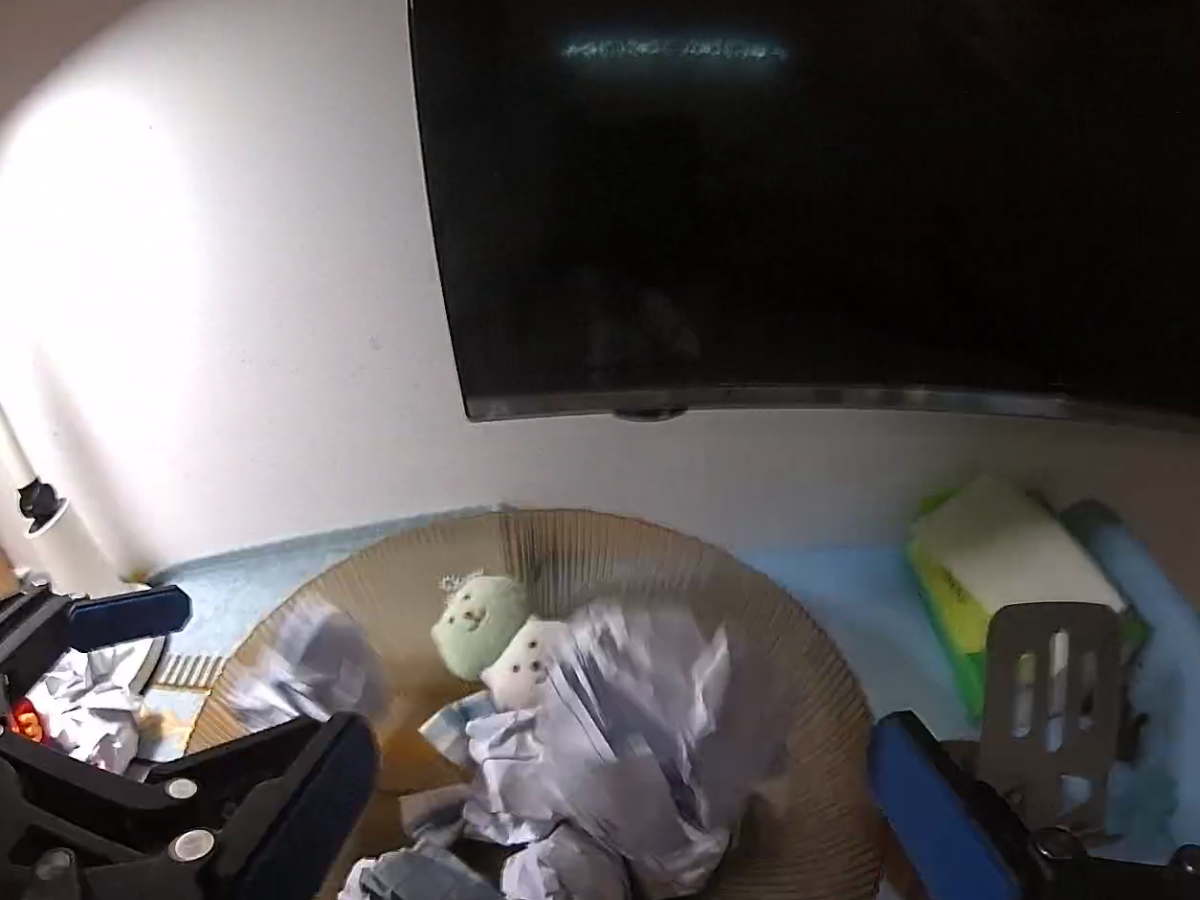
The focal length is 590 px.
The real-world distance between the plush toy located at (481, 618) and the dark monitor located at (992, 139) is approximately 27 centimeters.
The actual length of the plush toy located at (481, 618) is close to 5 centimeters.
Between the dark monitor located at (992, 139) and the plush toy located at (481, 618), the one closer to the camera is the dark monitor.
